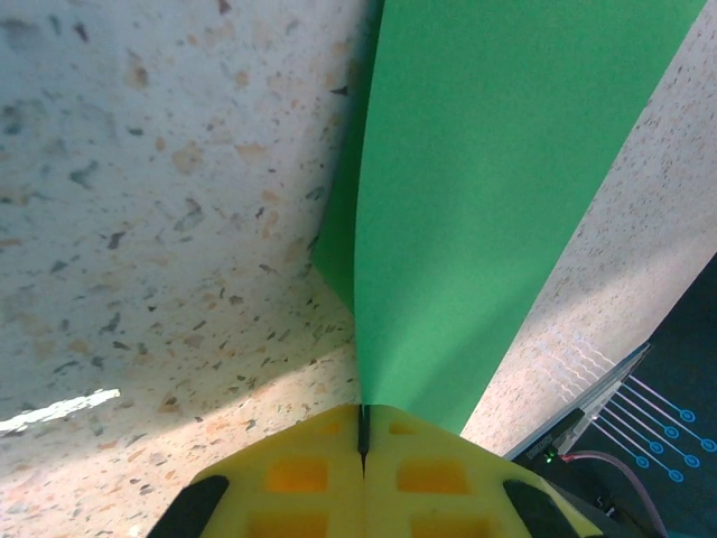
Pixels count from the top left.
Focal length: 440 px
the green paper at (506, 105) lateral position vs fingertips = 3 centimetres to the right
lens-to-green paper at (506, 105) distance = 9 centimetres
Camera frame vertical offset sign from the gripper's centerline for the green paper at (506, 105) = Up
